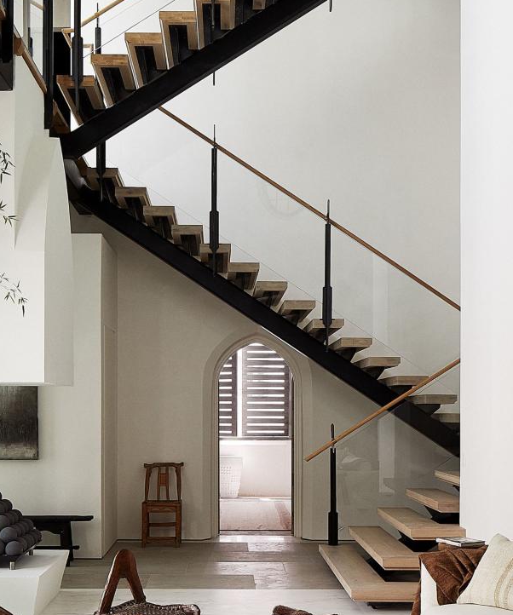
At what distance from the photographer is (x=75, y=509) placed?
8555 millimetres

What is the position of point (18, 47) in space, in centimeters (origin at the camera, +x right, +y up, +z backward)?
(-146, 160, -587)

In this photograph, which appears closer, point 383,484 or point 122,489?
point 383,484

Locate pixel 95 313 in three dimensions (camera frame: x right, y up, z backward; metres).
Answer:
(-1.41, -0.05, -8.55)

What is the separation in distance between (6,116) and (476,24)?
9.97 feet

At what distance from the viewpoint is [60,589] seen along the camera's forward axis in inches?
285

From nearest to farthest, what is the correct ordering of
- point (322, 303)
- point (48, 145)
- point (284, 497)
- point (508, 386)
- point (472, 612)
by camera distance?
point (472, 612), point (508, 386), point (48, 145), point (322, 303), point (284, 497)

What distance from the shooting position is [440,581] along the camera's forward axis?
4930 mm

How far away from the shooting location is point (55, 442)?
338 inches

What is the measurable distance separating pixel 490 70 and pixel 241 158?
4348 mm

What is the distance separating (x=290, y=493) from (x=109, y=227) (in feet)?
15.8

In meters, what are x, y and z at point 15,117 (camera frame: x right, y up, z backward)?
(-1.49, 1.18, -5.96)

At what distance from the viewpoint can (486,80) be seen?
590 cm

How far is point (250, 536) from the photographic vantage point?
988 cm

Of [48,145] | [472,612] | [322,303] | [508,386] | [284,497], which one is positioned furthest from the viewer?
[284,497]

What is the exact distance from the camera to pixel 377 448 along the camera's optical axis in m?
7.71

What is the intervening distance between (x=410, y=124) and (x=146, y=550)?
4924mm

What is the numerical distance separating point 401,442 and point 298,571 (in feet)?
4.53

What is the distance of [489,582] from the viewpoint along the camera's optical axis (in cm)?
471

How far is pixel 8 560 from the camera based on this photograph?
21.5 feet

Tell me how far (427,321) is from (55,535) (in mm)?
3764

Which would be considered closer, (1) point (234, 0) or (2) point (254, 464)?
(1) point (234, 0)
